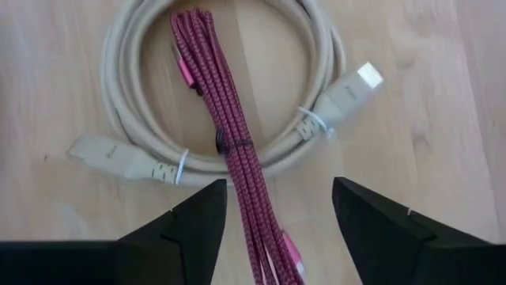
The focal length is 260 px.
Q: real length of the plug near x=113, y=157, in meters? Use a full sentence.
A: In the real world, the longest dimension of the plug near x=113, y=157 is about 0.056 m.
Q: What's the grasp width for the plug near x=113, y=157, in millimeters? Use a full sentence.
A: The physical width of the plug near x=113, y=157 comes out to 17 mm.
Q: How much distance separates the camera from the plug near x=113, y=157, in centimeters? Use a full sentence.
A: The plug near x=113, y=157 is at a depth of 13.4 cm.
